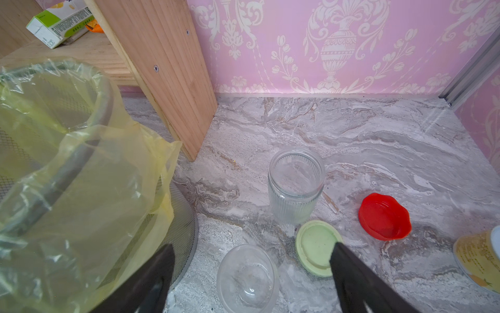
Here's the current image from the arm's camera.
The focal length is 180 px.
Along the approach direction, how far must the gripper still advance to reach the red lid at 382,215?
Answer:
17.4 cm
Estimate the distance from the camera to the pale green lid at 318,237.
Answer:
30.7 cm
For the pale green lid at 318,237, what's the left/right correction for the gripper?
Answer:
right: 11.8 cm
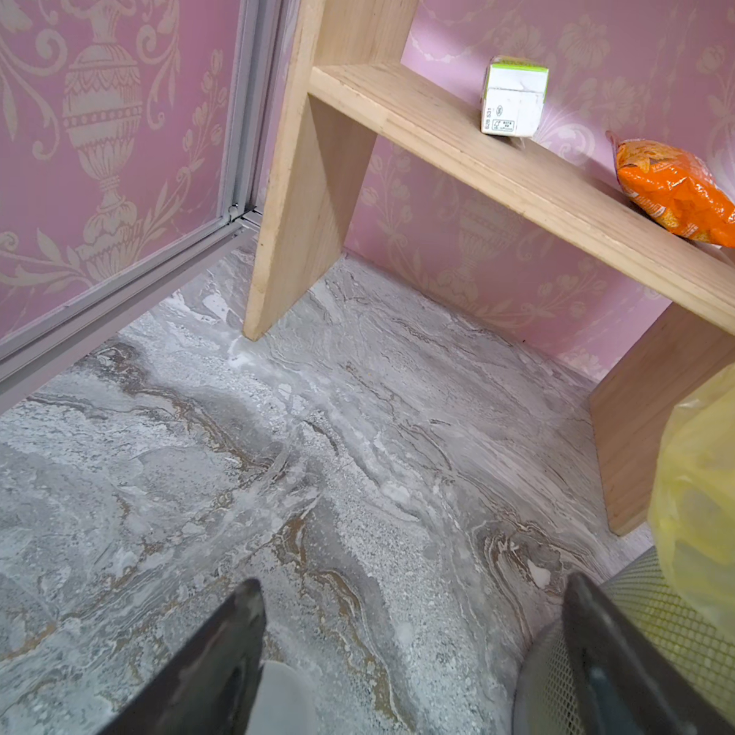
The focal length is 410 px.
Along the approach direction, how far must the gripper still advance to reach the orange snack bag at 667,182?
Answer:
29.7 cm
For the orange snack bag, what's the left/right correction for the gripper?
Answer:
right: 20.4 cm
